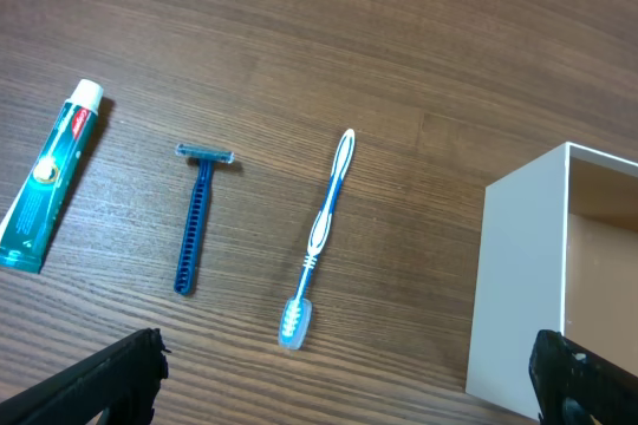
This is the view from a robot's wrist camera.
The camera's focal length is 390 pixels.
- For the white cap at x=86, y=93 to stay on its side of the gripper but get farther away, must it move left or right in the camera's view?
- left
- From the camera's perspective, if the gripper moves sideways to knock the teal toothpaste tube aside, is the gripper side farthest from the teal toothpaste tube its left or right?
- right
